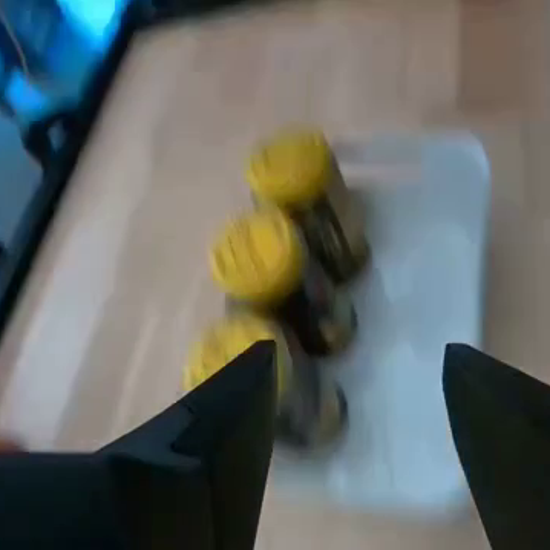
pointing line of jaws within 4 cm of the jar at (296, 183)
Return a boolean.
True
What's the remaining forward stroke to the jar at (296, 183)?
16.3 cm
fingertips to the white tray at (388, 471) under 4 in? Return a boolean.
False
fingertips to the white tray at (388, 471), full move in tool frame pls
Right by 3.7 cm, down by 14.1 cm, forward by 12.8 cm
